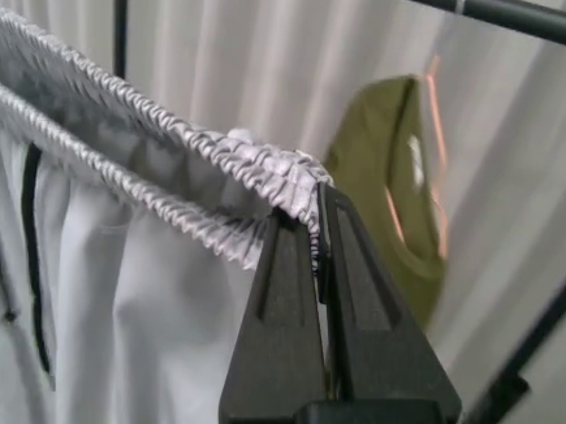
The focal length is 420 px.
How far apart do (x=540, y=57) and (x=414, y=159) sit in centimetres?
62.9

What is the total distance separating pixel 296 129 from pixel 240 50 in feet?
0.939

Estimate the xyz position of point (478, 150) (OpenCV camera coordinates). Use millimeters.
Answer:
(445, -142, 967)

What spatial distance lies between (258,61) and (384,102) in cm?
76.1

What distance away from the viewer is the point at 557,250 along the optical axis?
963 mm

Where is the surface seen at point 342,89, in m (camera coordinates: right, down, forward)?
(0.153, -0.318, 1.088)

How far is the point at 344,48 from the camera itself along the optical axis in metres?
1.040

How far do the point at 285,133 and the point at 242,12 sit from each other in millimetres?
357

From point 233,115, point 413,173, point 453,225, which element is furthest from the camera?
point 233,115

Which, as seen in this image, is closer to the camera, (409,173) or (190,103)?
(409,173)

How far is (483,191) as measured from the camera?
995mm

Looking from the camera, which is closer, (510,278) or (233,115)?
(510,278)

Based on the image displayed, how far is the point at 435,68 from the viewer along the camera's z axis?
95.6 cm

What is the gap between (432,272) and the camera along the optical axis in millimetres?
352

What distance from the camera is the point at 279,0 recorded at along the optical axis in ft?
3.597

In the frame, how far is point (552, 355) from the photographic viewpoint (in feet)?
3.444

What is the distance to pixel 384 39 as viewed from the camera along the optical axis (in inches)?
39.80

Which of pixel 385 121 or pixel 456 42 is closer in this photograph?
pixel 385 121

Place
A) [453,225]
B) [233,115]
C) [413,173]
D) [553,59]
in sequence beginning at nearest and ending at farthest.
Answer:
[413,173] → [553,59] → [453,225] → [233,115]

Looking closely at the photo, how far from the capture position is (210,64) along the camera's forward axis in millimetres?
1261

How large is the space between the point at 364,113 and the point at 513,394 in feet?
1.303

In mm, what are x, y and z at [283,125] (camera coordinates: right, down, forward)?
(-1, -255, 1237)

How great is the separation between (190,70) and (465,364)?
1174 millimetres
